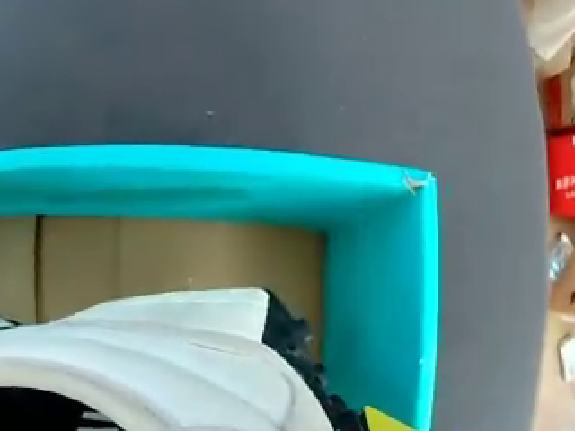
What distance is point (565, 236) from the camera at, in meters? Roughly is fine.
1.21 meters
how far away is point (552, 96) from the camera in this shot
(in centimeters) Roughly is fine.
122 centimeters
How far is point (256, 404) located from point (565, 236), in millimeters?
1580 millimeters
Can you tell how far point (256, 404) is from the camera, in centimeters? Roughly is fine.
7 centimeters
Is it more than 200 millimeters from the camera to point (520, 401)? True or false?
true
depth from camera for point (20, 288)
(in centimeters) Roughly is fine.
23 centimeters
